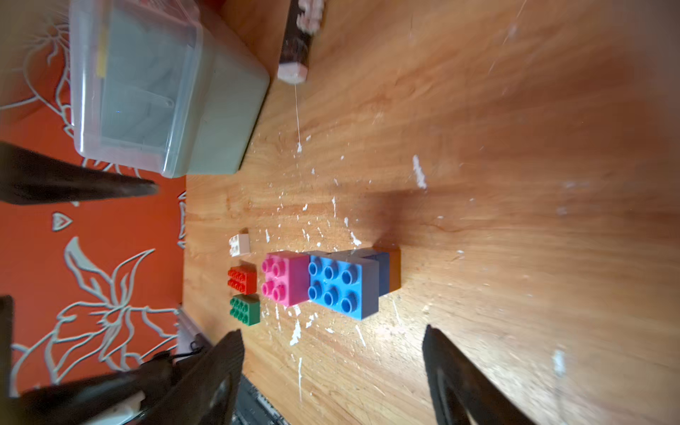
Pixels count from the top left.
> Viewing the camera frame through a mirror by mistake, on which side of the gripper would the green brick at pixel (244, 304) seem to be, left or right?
right
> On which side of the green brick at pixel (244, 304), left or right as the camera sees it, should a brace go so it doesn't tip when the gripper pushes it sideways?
left
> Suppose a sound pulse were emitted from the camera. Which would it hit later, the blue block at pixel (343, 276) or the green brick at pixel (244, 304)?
the green brick
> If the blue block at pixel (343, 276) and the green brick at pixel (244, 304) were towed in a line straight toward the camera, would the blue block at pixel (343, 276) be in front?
yes
